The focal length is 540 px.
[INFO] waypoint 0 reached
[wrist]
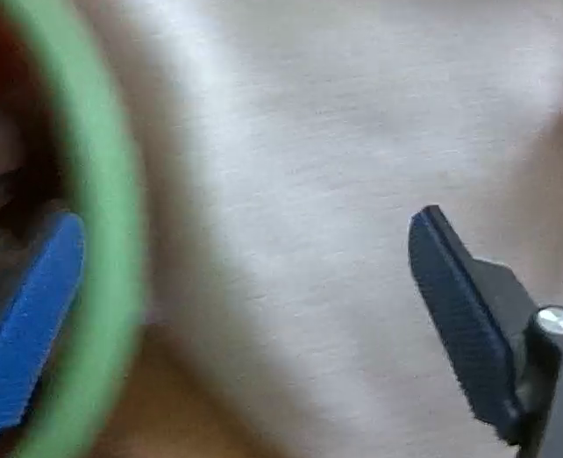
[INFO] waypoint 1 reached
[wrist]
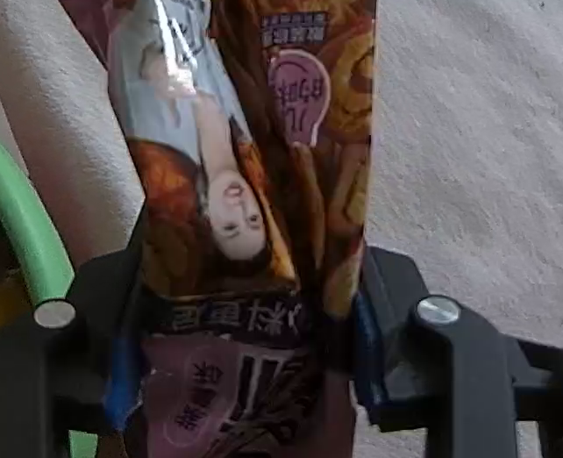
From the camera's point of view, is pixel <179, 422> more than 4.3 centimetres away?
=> Yes
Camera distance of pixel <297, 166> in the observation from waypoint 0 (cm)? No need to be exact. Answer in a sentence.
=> The depth is 20 centimetres.
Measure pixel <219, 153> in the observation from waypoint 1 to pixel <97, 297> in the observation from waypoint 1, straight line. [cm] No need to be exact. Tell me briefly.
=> Somewhere around 3 centimetres.
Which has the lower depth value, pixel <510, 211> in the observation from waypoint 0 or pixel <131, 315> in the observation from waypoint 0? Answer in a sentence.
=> Pixel <131, 315> in the observation from waypoint 0 is closer.
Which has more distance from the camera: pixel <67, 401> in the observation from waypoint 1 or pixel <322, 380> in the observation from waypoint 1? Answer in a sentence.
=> Pixel <322, 380> in the observation from waypoint 1 lies farther out.
